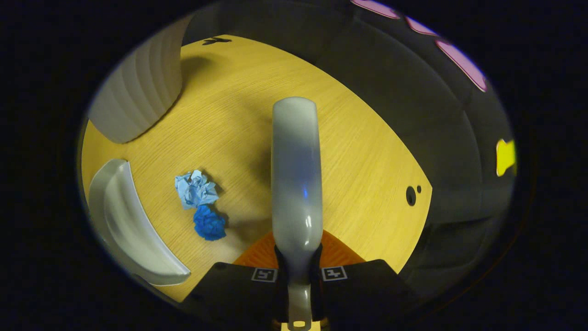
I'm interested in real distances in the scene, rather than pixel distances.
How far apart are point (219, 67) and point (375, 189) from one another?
400 mm

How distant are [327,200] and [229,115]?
18.6 centimetres

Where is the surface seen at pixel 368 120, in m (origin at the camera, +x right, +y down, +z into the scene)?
(0.164, -0.122, 0.282)

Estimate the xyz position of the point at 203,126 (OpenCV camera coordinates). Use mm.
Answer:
(-121, -64, 160)

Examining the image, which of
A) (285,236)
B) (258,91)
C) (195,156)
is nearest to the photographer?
(285,236)

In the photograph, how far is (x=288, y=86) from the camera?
9.15 inches

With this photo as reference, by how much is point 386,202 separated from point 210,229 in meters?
0.274

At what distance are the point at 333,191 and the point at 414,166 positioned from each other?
296 millimetres

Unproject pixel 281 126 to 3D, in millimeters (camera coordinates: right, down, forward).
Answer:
(-9, -34, 100)

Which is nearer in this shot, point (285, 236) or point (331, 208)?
point (285, 236)

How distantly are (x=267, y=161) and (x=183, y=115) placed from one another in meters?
0.150

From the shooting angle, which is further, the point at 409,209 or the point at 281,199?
the point at 409,209

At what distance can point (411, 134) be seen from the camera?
30.5 cm

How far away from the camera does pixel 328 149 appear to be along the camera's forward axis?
0.705 feet

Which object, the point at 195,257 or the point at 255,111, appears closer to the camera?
the point at 195,257

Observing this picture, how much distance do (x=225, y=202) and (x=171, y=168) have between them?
3.32 inches

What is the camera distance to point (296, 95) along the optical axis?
23.3 centimetres

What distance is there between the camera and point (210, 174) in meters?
0.149

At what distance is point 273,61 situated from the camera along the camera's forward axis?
9.91 inches

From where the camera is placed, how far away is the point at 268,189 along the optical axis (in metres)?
0.168

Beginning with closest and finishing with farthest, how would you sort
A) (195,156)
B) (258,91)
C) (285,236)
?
(285,236)
(195,156)
(258,91)

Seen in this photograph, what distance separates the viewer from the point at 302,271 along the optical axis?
91 mm

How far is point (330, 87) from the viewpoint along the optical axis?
28.0cm
